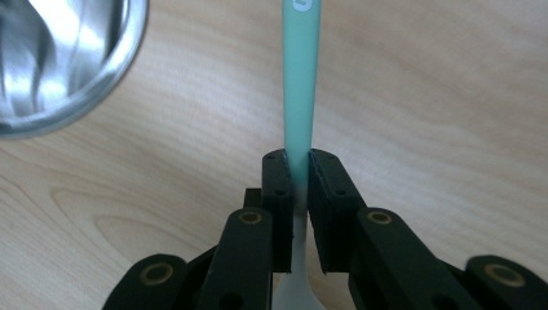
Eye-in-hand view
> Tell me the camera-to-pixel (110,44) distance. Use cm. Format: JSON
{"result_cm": 15.7}
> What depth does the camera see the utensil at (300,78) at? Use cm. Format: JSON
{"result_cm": 8.2}
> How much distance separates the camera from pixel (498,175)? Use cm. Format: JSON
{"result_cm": 14.2}
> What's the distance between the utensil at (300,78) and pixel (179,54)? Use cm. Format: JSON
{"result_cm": 10.2}
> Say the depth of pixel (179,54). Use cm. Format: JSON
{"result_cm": 15.7}
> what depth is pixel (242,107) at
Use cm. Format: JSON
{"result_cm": 15.2}
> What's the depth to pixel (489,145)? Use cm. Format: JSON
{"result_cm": 14.4}
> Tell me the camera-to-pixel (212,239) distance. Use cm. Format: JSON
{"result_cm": 14.5}
